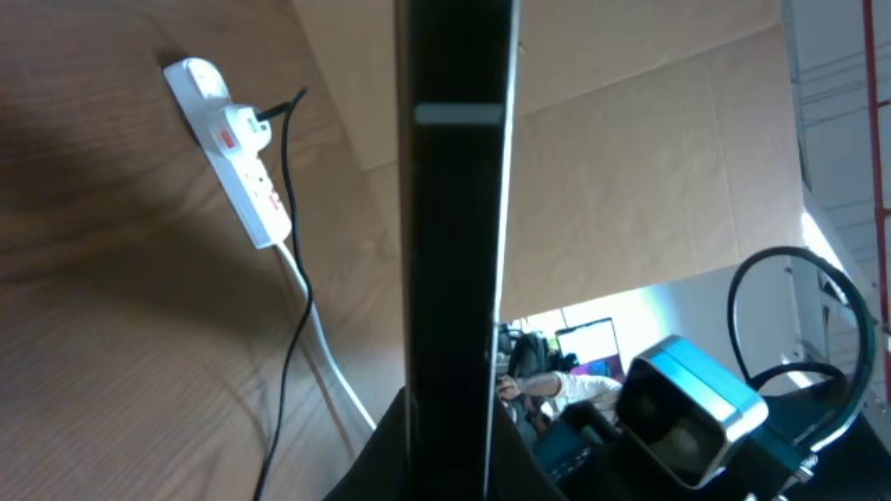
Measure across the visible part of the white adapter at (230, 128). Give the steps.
Actual size ≈ 20.8 cm
Opposite edges: (194, 58), (287, 235)
Size in pixels = √((287 − 194)² + (235 − 58)²) = 200 px
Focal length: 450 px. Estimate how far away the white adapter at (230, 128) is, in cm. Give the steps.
Distance = focal length × actual size ÷ size in pixels = 450 × 20.8 ÷ 200 = 46.8 cm
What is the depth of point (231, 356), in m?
0.428
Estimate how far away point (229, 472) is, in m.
0.386
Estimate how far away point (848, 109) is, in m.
2.617
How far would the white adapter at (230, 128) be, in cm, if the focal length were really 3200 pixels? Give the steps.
Distance = focal length × actual size ÷ size in pixels = 3200 × 20.8 ÷ 200 = 332.8 cm
